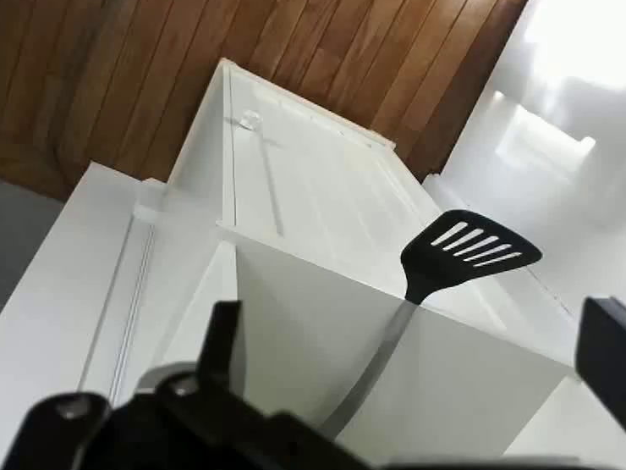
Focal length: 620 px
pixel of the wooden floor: (155,51)
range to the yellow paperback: Not in this picture
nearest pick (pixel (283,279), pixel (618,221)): Pixel (283,279)
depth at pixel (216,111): 37 in
